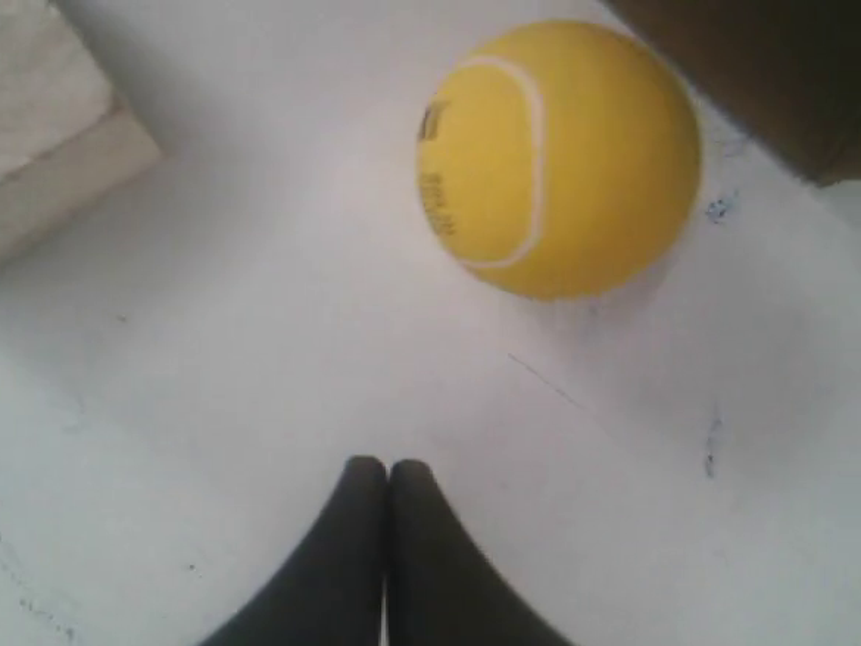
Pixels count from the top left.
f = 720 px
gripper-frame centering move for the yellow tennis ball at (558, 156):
3.1 centimetres right / 5.4 centimetres up.
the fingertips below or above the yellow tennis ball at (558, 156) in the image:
Below.
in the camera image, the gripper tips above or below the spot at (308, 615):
Above.
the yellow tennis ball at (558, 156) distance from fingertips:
6.9 centimetres.
